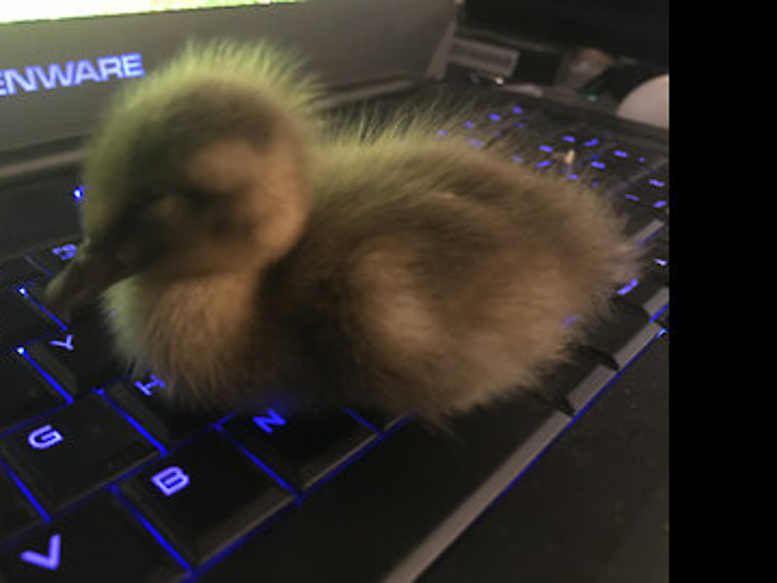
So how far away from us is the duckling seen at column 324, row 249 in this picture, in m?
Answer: about 0.10 m
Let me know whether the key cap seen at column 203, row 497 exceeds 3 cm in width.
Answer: no
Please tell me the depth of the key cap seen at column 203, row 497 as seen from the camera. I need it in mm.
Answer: about 85 mm
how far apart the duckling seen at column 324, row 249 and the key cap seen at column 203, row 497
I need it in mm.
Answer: about 35 mm
